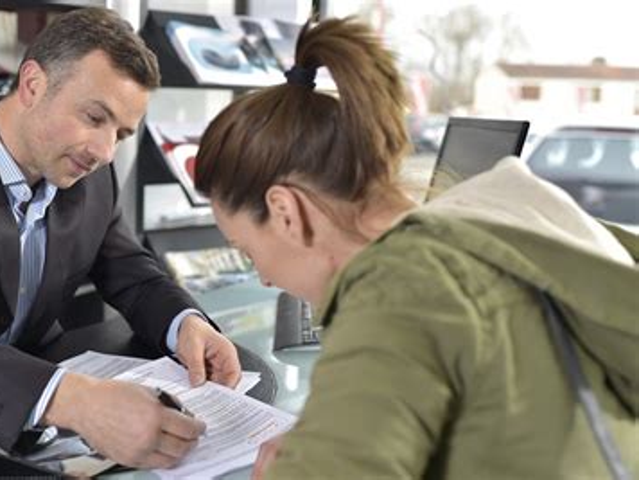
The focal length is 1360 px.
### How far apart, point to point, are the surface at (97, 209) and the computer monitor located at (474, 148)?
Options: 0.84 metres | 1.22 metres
0.84 metres

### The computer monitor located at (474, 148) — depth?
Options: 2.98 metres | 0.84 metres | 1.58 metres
2.98 metres

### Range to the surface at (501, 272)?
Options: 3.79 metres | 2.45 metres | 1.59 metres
1.59 metres

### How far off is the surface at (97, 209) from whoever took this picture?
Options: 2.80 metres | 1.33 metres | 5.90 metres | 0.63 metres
2.80 metres

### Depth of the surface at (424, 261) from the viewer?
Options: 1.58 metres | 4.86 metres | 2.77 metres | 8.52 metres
1.58 metres

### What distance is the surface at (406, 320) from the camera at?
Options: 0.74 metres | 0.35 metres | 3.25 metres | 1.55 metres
1.55 metres

